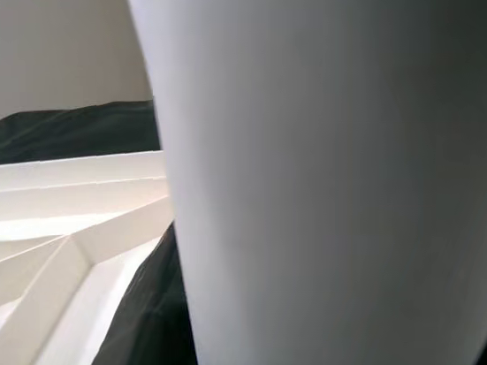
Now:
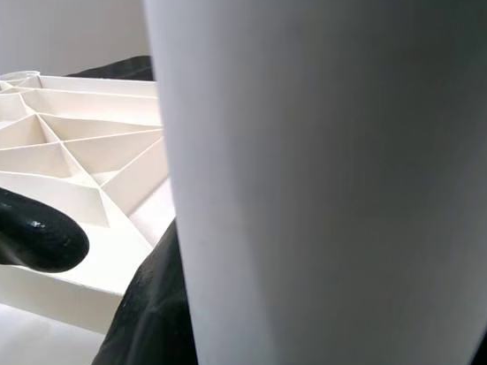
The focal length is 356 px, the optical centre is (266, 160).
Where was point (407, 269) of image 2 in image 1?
out of view
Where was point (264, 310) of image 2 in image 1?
out of view
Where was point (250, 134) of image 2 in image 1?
out of view
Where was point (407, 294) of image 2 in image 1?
out of view
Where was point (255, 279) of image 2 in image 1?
out of view
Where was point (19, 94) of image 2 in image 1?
out of view
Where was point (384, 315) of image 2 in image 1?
out of view
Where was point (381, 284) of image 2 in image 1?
out of view
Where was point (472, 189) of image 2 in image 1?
out of view
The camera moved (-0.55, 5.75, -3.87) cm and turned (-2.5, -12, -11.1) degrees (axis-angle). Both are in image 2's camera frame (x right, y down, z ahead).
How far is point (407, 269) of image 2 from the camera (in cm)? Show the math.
Match in image 1: out of view, so can't triangulate
Depth by eye ≈ 5.2 cm
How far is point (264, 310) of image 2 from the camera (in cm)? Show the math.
Match in image 1: out of view, so can't triangulate
Depth by eye ≈ 5.8 cm
